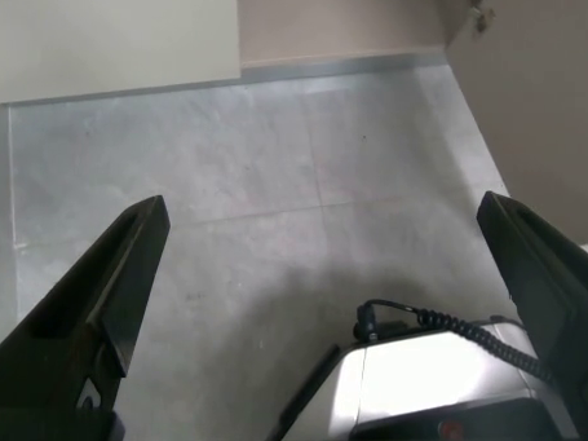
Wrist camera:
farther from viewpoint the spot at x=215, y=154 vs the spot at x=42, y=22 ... The spot at x=215, y=154.
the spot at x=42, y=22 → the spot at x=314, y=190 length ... 500 mm.
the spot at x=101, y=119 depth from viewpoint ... 799 mm.
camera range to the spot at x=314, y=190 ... 818 mm.
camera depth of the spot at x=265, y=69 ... 721 mm.
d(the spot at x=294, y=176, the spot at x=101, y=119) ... 383 mm.
